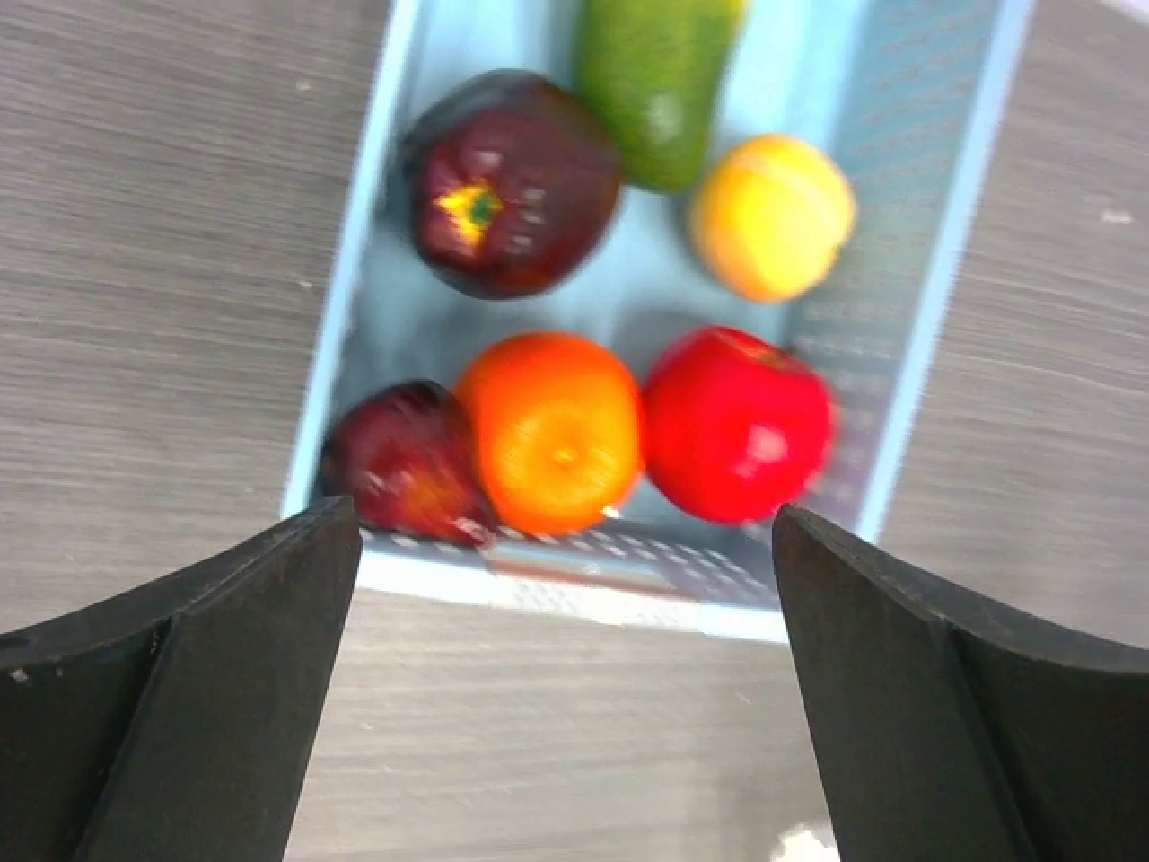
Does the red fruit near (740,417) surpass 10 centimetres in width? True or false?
false

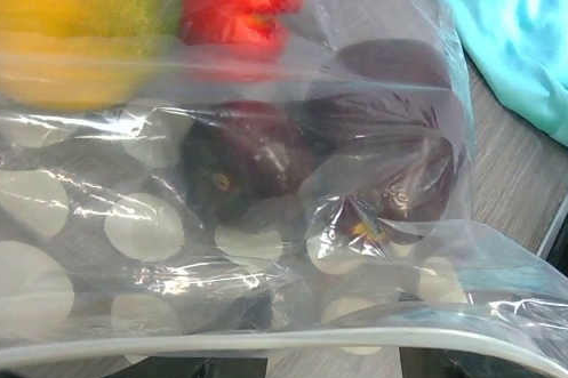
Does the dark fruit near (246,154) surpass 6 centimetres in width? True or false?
false

